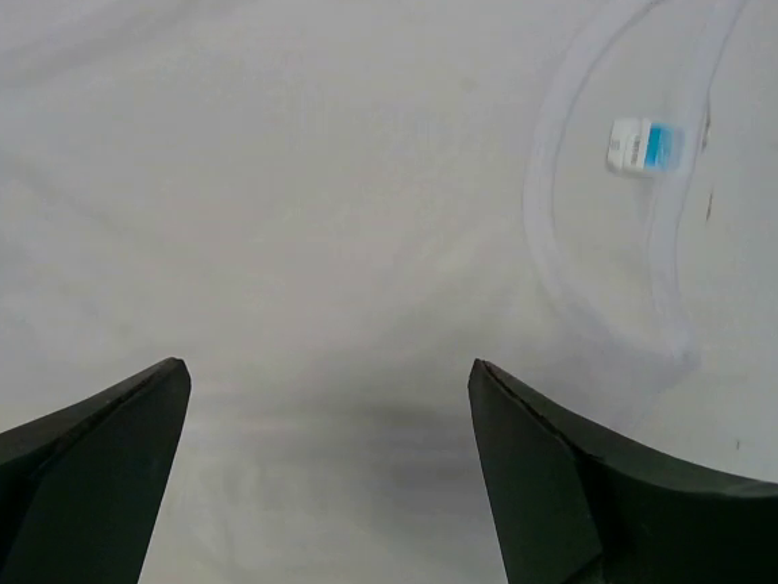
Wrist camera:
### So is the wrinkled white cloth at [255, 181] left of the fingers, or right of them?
left

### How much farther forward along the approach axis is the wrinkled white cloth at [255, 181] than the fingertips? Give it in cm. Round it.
16

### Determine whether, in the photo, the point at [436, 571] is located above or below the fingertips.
below

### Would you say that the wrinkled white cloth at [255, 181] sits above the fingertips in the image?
yes

